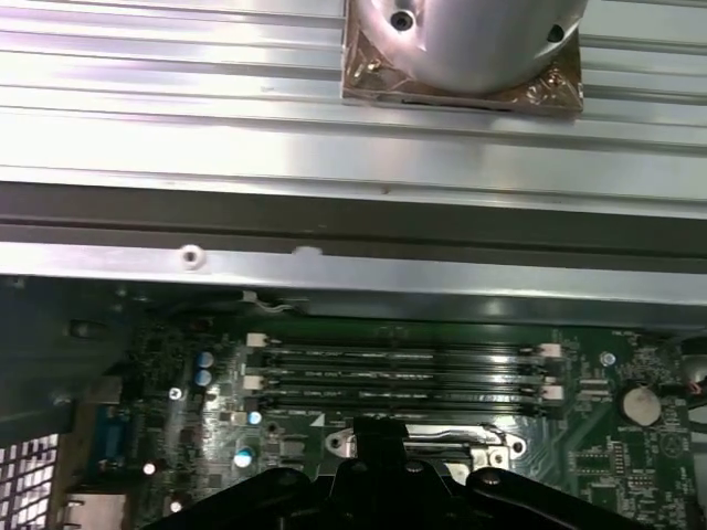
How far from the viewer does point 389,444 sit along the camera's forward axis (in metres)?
0.130

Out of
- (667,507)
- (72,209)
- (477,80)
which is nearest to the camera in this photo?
(72,209)

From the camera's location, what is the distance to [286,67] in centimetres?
29.6

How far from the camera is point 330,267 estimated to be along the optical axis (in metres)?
0.088

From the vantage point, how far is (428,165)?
0.288 m

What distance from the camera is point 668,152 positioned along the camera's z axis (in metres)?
0.296

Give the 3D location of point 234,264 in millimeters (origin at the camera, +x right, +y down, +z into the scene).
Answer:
(-23, -1, 87)

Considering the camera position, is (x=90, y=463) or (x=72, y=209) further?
(x=90, y=463)

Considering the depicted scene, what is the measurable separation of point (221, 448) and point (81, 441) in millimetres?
63

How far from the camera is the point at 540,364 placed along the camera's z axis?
0.224 metres

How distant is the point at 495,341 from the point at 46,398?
0.204m

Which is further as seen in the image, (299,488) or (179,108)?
(179,108)

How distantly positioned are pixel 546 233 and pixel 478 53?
0.206 metres

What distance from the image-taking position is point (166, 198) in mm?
88

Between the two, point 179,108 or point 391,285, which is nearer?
point 391,285

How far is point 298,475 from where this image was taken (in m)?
0.108

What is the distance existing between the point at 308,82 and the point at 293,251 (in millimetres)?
241

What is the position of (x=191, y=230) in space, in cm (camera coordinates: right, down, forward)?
(-3.2, -0.8, 8.7)

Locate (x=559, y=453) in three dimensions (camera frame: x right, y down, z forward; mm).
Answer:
(109, 96, 228)

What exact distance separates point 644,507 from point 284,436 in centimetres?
19.1

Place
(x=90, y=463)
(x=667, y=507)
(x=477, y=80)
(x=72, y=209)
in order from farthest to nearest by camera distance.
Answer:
(x=477, y=80), (x=667, y=507), (x=90, y=463), (x=72, y=209)

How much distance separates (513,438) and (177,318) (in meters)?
0.187

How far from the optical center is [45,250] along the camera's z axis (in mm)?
85
